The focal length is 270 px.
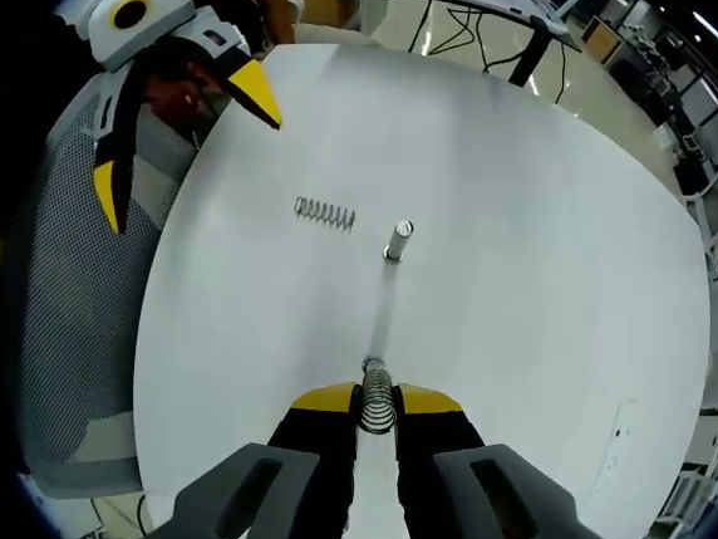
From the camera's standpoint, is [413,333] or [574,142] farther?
[574,142]

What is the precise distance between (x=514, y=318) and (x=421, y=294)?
0.091m

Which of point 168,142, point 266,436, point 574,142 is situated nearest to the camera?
point 266,436

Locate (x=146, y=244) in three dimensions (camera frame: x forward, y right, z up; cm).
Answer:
(22.5, -23.6, 2.8)

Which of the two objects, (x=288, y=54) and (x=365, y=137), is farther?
(x=288, y=54)

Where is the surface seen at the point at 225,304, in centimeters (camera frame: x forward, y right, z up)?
(20.7, -11.5, -3.0)

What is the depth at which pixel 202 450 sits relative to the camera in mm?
174

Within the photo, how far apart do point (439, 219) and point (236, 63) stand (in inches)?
8.04

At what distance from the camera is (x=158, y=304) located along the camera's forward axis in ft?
0.676

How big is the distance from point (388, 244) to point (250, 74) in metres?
0.167

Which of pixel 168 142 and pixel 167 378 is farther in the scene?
pixel 168 142

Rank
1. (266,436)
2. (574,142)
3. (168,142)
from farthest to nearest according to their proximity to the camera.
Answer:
1. (574,142)
2. (168,142)
3. (266,436)

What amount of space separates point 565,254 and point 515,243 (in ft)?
0.234

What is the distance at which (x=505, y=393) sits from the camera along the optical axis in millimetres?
190

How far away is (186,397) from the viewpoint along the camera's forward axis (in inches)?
7.32

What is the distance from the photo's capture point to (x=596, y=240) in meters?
0.228

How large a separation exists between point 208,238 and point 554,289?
0.339 m

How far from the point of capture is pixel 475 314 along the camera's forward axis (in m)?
0.207

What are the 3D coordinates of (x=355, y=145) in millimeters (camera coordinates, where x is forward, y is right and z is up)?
(246, -4, 124)

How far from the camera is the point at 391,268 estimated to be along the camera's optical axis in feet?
0.710

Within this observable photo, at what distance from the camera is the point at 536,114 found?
0.273 m

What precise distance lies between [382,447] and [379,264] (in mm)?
153

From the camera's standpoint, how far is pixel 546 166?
0.249m
